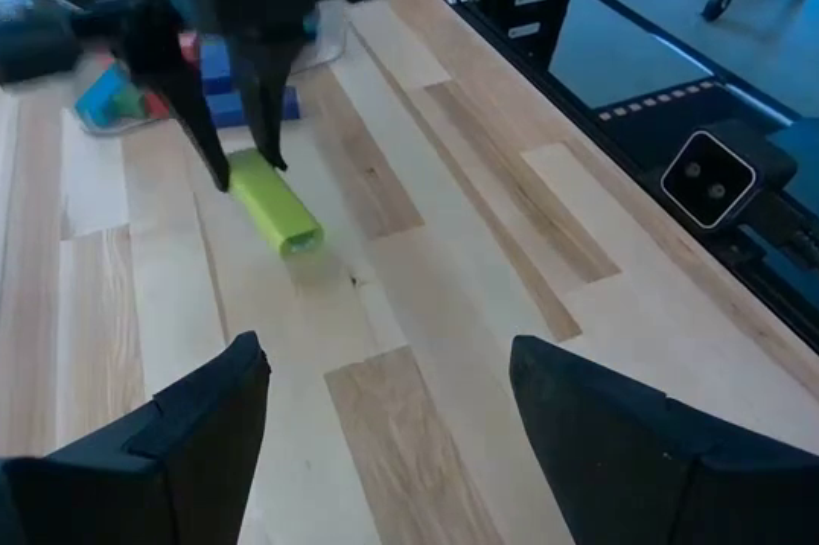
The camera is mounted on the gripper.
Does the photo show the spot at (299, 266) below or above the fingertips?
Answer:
above
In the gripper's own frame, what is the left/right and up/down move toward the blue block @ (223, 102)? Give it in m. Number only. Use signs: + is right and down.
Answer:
-0.103, -0.052
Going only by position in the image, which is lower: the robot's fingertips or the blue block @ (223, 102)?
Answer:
the robot's fingertips
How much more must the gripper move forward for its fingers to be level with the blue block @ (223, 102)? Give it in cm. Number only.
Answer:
29.7
